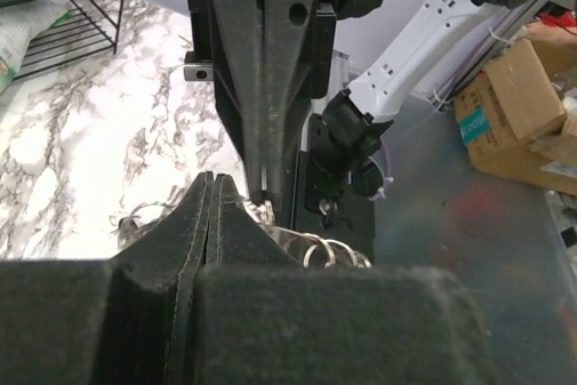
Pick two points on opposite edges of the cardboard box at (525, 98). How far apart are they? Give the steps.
Physical size ~ 26.5 cm
Edges: (525, 40), (525, 182)
Apparent size = 182 - 40 = 142 px
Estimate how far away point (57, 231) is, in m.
0.515
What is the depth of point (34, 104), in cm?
61.7
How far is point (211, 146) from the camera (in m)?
0.671
